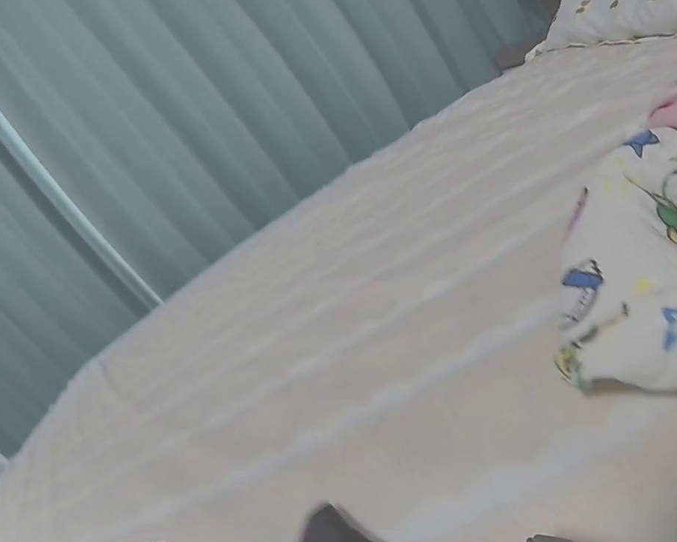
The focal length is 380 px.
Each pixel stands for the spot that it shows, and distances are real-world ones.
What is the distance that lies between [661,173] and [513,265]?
9.9 centimetres

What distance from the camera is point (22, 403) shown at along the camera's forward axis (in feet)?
4.914

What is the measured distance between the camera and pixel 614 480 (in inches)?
3.69

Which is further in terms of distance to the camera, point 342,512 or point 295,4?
point 295,4

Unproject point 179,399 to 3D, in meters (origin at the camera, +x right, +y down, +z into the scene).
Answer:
(-0.165, 0.127, 0.362)

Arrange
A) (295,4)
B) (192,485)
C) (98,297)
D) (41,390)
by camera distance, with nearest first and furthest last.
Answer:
1. (192,485)
2. (295,4)
3. (98,297)
4. (41,390)

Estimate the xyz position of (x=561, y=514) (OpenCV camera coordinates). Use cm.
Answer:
(7.3, 7.4, 9.5)

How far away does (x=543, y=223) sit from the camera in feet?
0.808

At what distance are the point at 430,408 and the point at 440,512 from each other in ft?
0.177

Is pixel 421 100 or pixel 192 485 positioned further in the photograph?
pixel 421 100

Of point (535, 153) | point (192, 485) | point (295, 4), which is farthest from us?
point (295, 4)

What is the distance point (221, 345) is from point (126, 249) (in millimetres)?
1090

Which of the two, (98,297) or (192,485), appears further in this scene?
(98,297)

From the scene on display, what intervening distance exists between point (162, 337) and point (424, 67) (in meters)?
1.074

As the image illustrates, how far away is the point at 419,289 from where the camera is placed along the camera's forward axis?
267 millimetres

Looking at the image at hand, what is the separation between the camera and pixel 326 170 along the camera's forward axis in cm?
125.4

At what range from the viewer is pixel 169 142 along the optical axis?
1183mm

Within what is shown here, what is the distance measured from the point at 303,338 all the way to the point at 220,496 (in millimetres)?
144

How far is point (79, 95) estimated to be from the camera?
109.6 centimetres

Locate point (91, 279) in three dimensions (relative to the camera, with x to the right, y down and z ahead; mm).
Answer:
(-928, -2, 1310)

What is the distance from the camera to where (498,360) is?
17.0 cm

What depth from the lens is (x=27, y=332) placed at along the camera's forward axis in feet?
4.493

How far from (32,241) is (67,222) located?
0.610 feet
